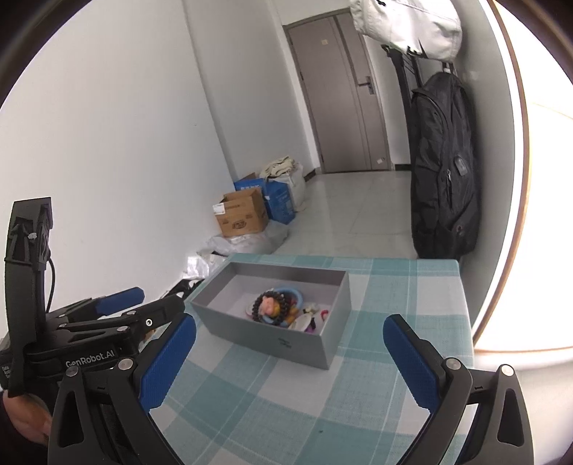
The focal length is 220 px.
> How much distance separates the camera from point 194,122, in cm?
Approximately 116.3 centimetres
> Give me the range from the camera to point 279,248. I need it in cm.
Approximately 132.1 centimetres
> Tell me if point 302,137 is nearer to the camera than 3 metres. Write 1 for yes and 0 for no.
1
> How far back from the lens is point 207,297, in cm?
Approximately 28.8 centimetres
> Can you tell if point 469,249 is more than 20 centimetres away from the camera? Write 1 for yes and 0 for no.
1
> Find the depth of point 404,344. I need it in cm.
Approximately 7.4 centimetres
